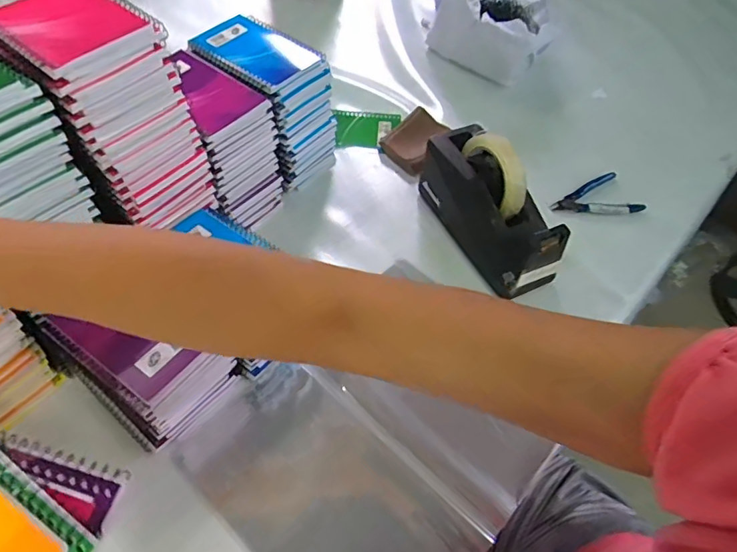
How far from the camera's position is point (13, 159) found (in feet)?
1.155

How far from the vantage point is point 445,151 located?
59.6cm

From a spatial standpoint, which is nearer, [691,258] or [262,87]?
[262,87]

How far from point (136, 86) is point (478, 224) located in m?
0.366

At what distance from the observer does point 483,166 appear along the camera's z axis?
571 millimetres

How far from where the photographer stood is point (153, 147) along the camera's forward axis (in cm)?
43.0

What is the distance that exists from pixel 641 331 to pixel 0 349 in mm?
467

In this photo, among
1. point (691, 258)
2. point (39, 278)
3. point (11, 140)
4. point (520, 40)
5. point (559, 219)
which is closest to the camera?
point (39, 278)

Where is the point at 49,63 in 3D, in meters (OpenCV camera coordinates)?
(-0.216, -0.144, 0.339)

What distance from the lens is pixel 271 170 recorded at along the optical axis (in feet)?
1.966

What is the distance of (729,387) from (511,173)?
15.46 inches

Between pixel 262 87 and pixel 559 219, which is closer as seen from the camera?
pixel 262 87

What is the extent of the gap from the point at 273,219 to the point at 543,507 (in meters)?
0.482

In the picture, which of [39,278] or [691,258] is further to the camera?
[691,258]

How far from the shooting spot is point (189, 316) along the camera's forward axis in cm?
28.3

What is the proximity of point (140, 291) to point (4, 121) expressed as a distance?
17.4 centimetres

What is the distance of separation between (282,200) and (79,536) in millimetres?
474

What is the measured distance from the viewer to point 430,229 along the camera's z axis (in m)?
0.646

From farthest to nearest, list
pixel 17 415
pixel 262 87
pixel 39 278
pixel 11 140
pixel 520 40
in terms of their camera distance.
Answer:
pixel 520 40 > pixel 262 87 > pixel 17 415 > pixel 11 140 > pixel 39 278

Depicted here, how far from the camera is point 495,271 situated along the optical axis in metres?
0.573

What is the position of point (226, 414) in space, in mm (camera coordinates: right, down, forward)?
(-140, 136, 494)

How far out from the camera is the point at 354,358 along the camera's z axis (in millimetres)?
289

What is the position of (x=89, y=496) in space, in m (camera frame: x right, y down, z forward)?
(-0.140, 0.111, 0.251)
